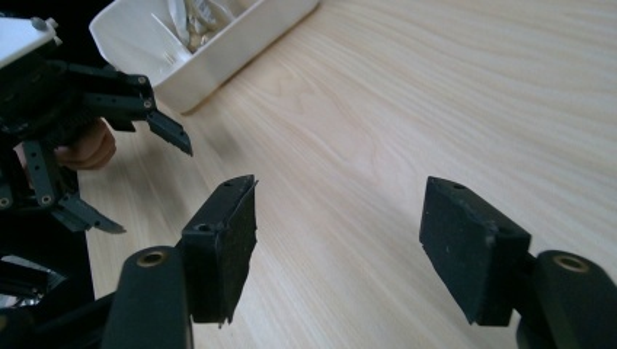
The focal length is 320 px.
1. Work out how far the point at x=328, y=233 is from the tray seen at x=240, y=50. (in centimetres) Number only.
22.8
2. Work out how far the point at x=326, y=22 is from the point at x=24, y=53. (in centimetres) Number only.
26.6
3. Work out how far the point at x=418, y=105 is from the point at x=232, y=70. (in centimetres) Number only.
20.8
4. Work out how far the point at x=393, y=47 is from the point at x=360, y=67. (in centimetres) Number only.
3.5
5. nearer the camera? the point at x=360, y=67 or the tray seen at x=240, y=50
point at x=360, y=67
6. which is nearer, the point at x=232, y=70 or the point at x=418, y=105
point at x=418, y=105
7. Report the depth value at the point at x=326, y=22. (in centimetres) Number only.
34.5
